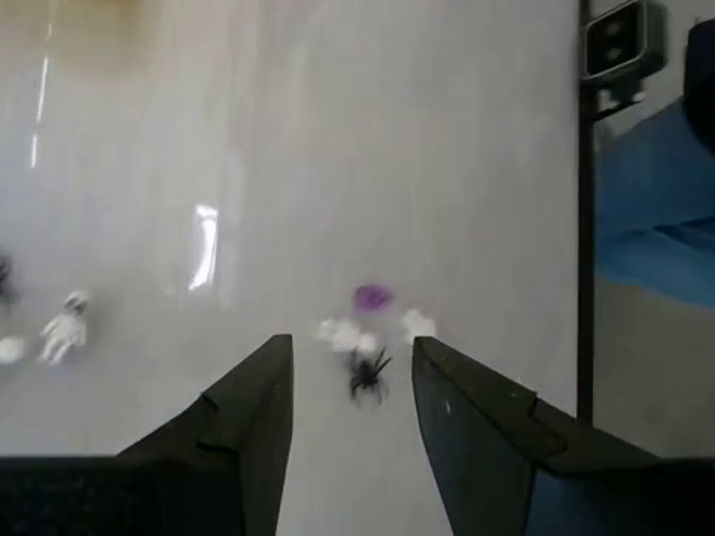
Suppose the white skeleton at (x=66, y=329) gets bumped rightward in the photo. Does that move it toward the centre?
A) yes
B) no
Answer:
A) yes
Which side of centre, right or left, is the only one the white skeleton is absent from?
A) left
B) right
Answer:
B) right
